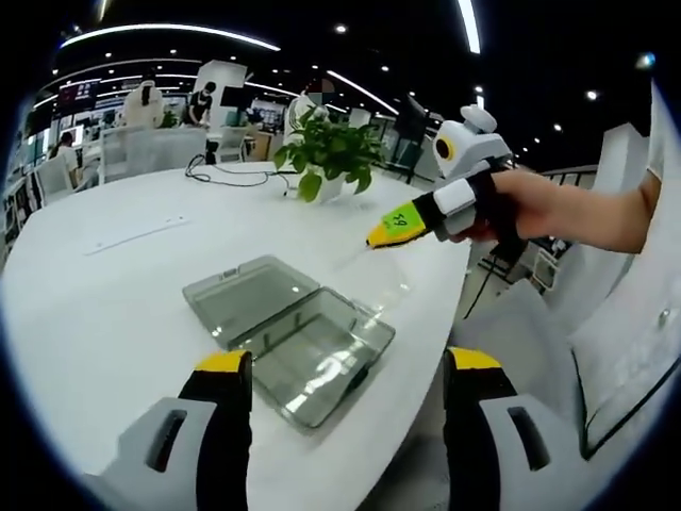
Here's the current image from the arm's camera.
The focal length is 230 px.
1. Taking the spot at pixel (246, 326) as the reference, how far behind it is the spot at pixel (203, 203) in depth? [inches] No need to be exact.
12 inches
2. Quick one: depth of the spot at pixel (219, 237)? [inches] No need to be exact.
16 inches
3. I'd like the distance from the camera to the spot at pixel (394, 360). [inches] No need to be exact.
11 inches
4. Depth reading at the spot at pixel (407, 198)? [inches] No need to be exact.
48 inches
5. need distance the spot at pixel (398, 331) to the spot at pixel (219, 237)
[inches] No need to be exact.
15 inches
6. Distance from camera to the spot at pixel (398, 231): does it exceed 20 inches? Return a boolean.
false
